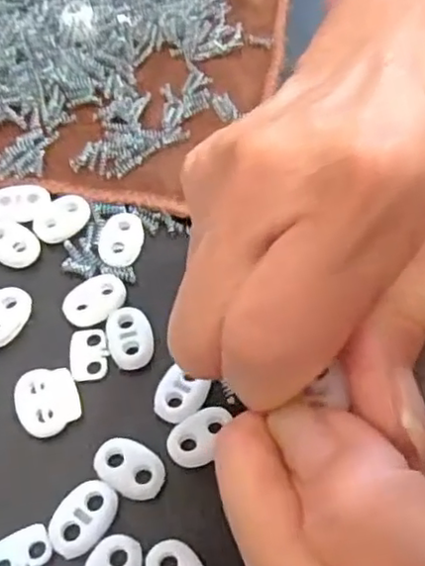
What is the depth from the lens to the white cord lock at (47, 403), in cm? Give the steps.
Edge pixels: (45, 369), (45, 438)
Real size across the view ≈ 2.3 cm
Size in pixels = 438 - 369 = 69 px
Focal length ≈ 640 px
Depth = focal length · real size / size in pixels = 640 · 2.3 / 69 = 21.3 cm
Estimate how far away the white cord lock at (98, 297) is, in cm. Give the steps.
Edge pixels: (66, 319), (122, 282)
Real size across the view ≈ 2.4 cm
Size in pixels = √((122 - 66)² + (319 - 282)²) = 67 px
Depth = focal length · real size / size in pixels = 640 · 2.4 / 67 = 22.9 cm
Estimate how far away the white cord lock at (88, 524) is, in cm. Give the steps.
Edge pixels: (109, 486), (55, 551)
Real size across the view ≈ 2.5 cm
Size in pixels = √((109 - 55)² + (551 - 486)²) = 85 px
Depth = focal length · real size / size in pixels = 640 · 2.5 / 85 = 18.8 cm
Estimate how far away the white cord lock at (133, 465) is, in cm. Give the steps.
Edge pixels: (101, 445), (160, 491)
Real size across the view ≈ 2.3 cm
Size in pixels = √((160 - 101)² + (491 - 445)²) = 75 px
Depth = focal length · real size / size in pixels = 640 · 2.3 / 75 = 19.6 cm
